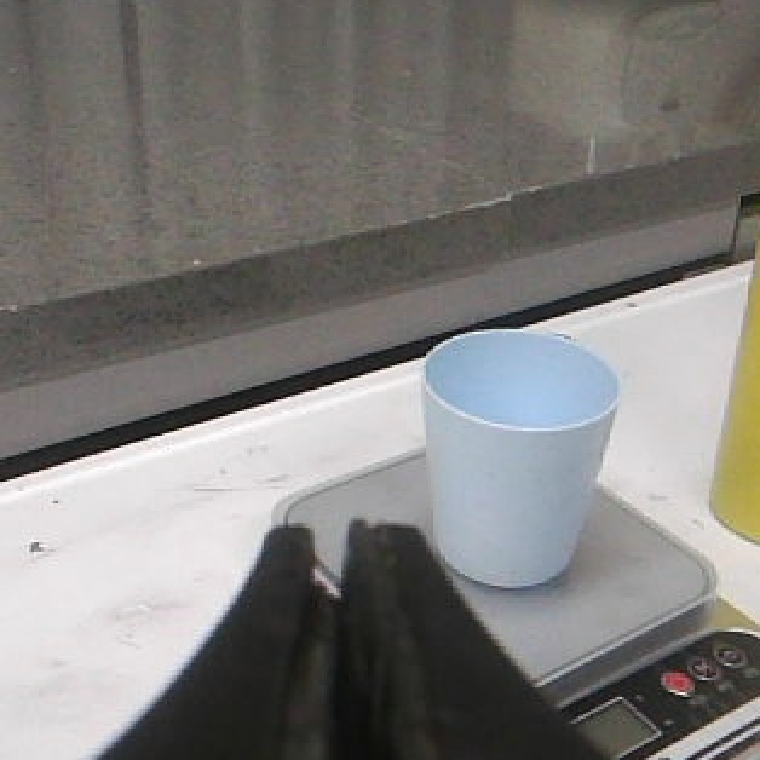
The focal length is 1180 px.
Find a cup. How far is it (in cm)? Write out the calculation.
Position in the image: (519, 400)
Edge pixels: (521, 330), (521, 586)
Apparent span = 586 - 330 = 256 px
Physical span ~ 10.2 cm
Distance = focal length * physical span / apparent span = 1180 * 10.2 / 256 = 47.0 cm
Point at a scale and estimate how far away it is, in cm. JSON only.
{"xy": [678, 686], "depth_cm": 44.9}
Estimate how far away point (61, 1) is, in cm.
115.1
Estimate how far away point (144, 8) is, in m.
1.12
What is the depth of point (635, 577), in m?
0.48
